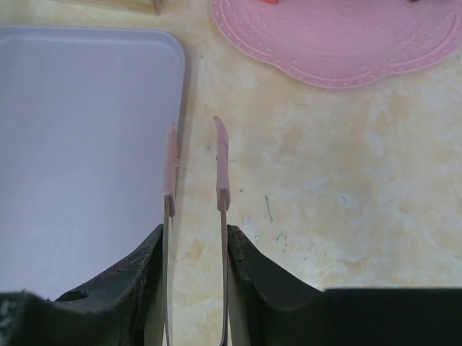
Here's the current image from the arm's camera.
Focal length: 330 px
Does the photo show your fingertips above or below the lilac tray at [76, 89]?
below
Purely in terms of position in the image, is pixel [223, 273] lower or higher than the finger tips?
lower
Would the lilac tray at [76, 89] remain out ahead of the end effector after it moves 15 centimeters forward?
yep
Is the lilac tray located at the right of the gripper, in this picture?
nope
